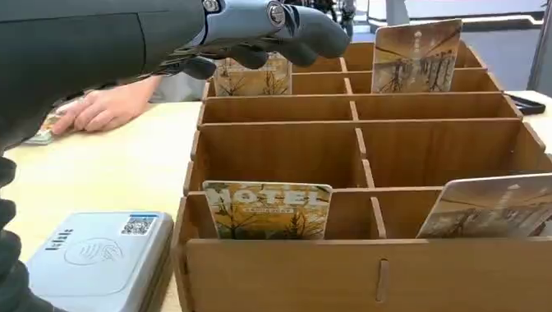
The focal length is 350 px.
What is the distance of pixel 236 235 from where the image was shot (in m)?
0.174

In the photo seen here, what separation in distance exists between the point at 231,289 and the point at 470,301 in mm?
115

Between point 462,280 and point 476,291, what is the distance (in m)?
0.010

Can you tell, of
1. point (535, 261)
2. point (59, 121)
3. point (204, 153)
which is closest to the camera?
point (535, 261)

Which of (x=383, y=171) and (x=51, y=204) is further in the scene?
(x=51, y=204)

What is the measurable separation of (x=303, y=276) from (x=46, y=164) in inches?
14.93

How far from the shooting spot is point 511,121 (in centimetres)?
21.1

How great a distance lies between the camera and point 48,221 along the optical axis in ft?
1.002

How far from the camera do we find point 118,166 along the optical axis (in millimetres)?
407

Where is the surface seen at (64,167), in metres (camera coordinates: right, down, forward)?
(-0.251, 0.013, 0.403)

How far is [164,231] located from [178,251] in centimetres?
8.5

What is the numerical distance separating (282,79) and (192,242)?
123 mm

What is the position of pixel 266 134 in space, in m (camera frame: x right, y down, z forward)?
(-0.006, -0.014, 0.218)

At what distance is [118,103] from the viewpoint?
0.531 m

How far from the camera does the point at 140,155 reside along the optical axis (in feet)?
1.416

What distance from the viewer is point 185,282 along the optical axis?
6.81 inches

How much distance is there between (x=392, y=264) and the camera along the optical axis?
165 mm

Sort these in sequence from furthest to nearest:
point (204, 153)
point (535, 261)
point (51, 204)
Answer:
point (51, 204) > point (204, 153) > point (535, 261)

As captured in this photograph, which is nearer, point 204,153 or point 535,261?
point 535,261

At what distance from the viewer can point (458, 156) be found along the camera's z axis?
0.223 metres

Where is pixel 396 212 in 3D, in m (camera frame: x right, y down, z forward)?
(0.061, 0.029, 0.185)

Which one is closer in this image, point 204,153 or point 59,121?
point 204,153

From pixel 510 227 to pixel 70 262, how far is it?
238mm
